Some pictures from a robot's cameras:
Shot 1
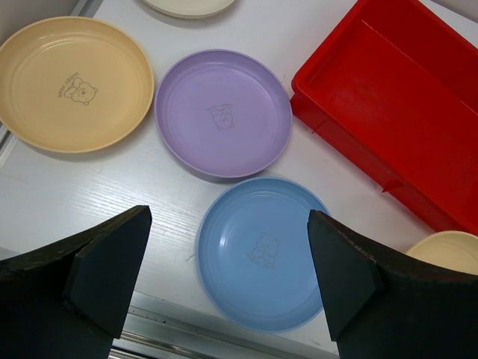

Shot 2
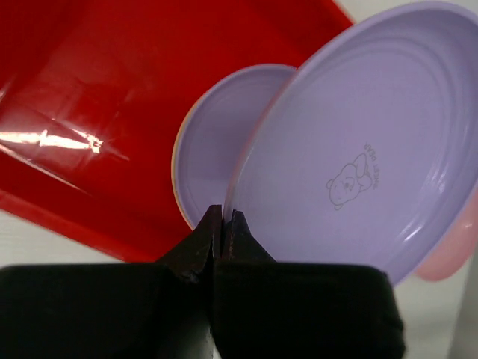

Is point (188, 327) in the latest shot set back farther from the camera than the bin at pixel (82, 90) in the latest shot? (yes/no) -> No.
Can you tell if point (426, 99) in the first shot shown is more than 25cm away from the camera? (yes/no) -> Yes.
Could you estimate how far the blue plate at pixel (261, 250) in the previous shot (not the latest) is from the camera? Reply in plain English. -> I'd say 40.2cm.
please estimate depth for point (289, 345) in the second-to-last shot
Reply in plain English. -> Approximately 38.3cm.
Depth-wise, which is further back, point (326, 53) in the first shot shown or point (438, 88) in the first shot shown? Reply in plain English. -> The farther one is point (438, 88) in the first shot shown.
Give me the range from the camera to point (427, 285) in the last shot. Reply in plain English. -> 51.1cm or so.
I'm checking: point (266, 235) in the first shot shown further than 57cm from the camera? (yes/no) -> No.
